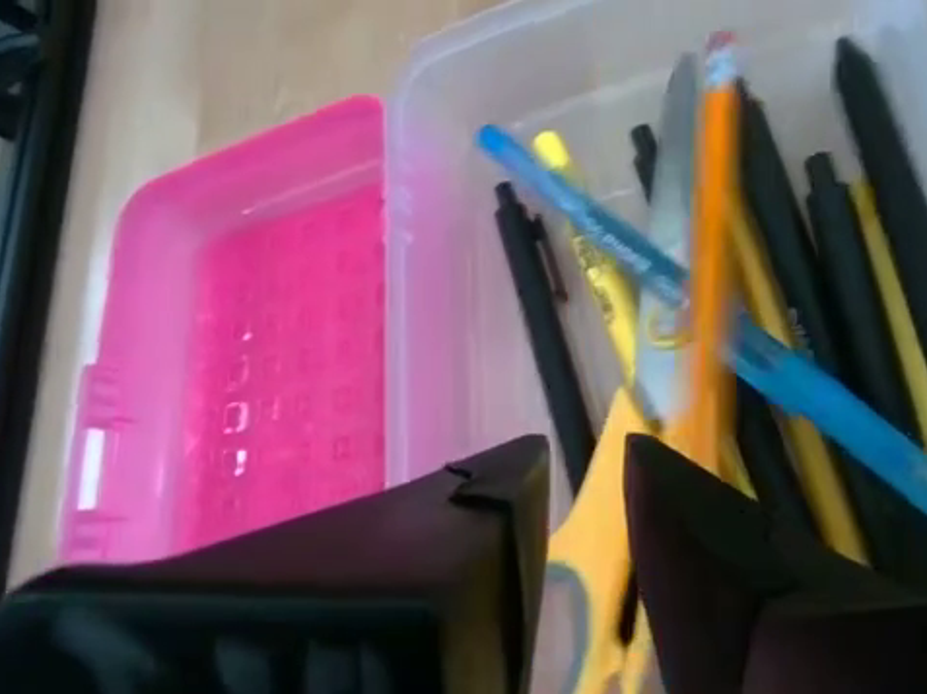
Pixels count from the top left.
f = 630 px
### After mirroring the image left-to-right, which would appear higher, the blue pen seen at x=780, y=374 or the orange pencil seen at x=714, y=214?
The orange pencil

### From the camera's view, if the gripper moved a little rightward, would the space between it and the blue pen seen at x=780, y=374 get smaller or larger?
Smaller

